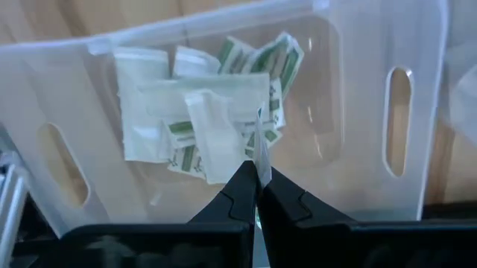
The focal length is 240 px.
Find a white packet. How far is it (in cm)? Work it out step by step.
Position in the image: (219, 141)
Edges: (196, 140), (236, 129)
Size in the image = sqrt((236 - 196)**2 + (140 - 129)**2) = 41 px
Real size ~ 3.0 cm
Distance from the camera = focal length * real size / size in the image = 240 * 3.0 / 41 = 17.6 cm
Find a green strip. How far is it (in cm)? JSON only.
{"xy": [182, 126], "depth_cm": 17.7}
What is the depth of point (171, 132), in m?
0.180
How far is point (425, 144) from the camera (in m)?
0.181
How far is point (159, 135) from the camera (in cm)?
18.4
